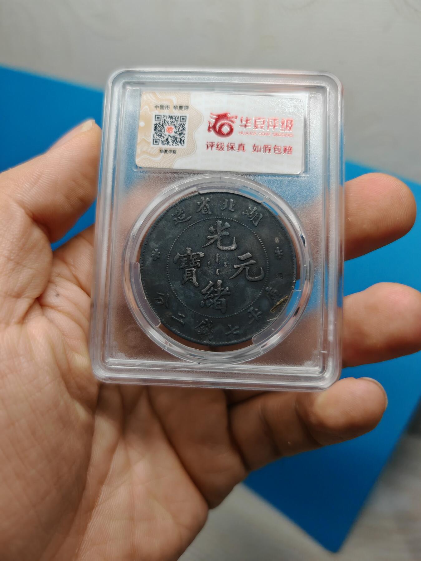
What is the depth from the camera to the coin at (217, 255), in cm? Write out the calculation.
Opposite edges: (139, 268), (297, 268)
True span across the view ≈ 4.0 cm
Span in pixels = 297 - 139 = 158 px
Focal length ≈ 440 px
Distance = focal length × true span / span in pixels = 440 × 4.0 / 158 = 11.1 cm
